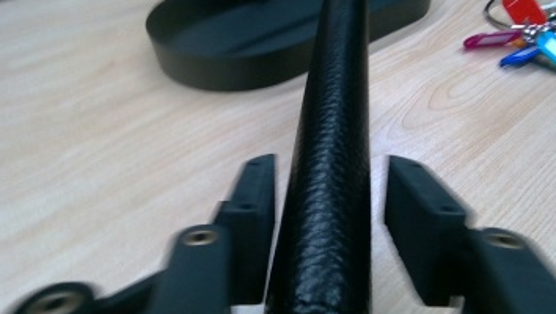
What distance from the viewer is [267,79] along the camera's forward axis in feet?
0.85

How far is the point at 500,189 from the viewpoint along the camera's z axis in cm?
18.2

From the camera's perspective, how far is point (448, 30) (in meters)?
0.31

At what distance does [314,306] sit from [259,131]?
173 millimetres

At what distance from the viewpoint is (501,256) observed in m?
0.06

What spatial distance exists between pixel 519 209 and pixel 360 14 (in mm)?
133

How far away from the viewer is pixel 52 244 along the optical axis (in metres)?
0.18

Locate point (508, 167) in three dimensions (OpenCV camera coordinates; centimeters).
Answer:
(13.6, 0.6, 19.3)

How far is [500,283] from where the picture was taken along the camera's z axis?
0.05 metres

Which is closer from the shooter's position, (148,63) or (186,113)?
(186,113)

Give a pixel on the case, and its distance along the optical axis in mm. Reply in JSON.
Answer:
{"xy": [330, 170], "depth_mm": 90}

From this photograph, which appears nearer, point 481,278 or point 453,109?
point 481,278

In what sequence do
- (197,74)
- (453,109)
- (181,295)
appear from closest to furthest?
(181,295) < (453,109) < (197,74)

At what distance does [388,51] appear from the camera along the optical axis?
29.1 cm

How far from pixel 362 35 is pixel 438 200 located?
0.11m

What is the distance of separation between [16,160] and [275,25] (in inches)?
9.31

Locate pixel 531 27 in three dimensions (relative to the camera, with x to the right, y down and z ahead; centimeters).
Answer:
(20.7, -10.6, 26.5)

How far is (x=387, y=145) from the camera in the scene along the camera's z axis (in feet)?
0.70
